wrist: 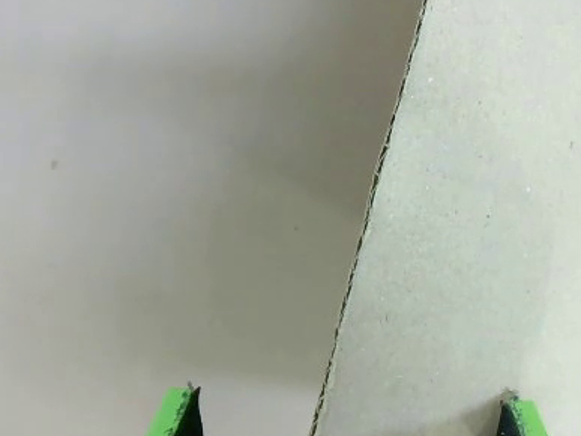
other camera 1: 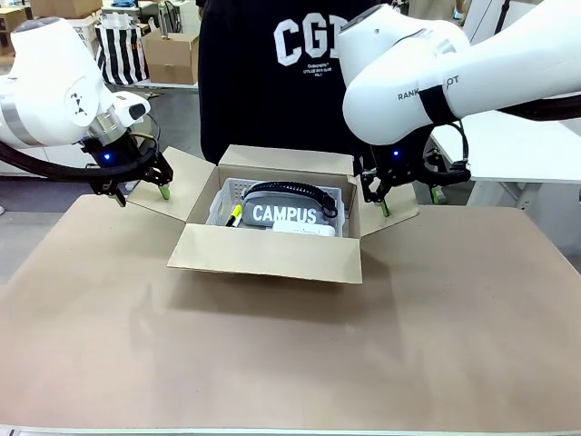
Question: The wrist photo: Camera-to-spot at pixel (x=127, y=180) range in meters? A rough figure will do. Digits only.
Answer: 0.25

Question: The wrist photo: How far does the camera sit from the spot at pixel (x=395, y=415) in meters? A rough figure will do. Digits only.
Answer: 0.13

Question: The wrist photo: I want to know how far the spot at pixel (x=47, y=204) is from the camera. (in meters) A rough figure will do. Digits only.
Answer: 0.25

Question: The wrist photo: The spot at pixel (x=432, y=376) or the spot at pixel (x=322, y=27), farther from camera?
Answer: spot at pixel (x=322, y=27)

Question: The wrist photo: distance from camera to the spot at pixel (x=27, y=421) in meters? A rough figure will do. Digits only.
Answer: 0.26

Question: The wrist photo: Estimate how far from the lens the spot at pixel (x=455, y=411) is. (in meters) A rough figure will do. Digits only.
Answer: 0.13

